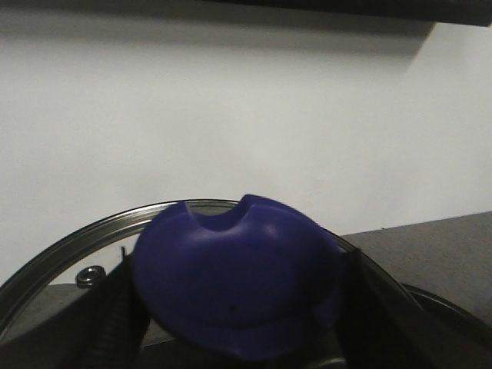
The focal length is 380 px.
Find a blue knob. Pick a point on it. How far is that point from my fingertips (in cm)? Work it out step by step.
Where the fingertips would meet: pixel (245, 277), depth ≈ 11.6 cm
Blue knob: pixel (243, 280), depth ≈ 11.0 cm
Forward = object depth − fingertip depth = 11.0 − 11.6 = -0.6 cm
Right of the fingertips ≈ -0.1 cm
Down from the fingertips ≈ -0.1 cm
Distance = √(forward² + right² + down²) = √((-0.6)² + (-0.1)² + (-0.1)²) = 0.6 cm
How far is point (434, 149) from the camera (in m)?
0.531
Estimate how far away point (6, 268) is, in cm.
38.2
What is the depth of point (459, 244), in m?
0.563
